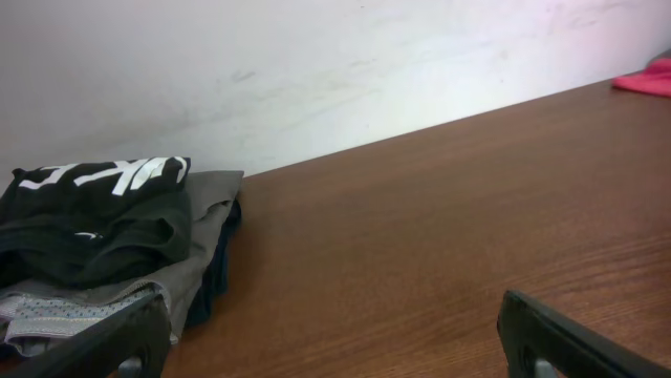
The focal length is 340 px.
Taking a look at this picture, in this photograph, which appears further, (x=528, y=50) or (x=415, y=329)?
(x=528, y=50)

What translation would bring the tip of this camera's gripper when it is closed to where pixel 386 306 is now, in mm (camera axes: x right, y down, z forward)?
(46, 72, 215)

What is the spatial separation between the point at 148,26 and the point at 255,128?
0.701 ft

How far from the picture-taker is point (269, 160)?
2.043ft

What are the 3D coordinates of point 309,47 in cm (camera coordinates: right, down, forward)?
(-4.3, -22.8, 54.7)

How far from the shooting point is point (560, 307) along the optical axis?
272 mm

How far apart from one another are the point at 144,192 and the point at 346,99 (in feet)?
1.163

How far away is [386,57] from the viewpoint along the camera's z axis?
573 millimetres

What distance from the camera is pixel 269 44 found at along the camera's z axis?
535 millimetres

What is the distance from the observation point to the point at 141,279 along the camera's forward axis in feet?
0.982

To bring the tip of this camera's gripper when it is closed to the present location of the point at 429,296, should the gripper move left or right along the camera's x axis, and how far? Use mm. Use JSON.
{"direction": "right", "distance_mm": 85}

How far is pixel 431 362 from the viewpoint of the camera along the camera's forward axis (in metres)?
0.255

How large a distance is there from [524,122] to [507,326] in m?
0.574

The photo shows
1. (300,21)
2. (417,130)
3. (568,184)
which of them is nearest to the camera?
(568,184)

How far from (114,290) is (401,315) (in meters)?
0.259

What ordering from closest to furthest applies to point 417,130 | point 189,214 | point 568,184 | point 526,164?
point 189,214 → point 568,184 → point 526,164 → point 417,130

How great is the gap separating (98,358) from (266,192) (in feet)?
1.610

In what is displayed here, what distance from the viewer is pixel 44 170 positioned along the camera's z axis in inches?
16.13

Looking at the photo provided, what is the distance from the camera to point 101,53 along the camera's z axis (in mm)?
504

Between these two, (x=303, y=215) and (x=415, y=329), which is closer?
(x=415, y=329)

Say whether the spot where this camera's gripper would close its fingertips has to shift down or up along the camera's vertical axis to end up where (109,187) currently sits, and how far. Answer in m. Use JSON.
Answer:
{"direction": "up", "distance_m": 0.036}

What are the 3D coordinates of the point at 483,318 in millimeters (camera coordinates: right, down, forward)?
(121, 106, 278)

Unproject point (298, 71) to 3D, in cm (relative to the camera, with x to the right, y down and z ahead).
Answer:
(-6.4, -19.4, 56.1)

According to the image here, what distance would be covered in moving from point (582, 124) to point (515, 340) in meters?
0.571

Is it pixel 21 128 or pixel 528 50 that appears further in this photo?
pixel 528 50

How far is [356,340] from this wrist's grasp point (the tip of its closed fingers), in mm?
213

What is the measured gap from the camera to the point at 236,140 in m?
0.596
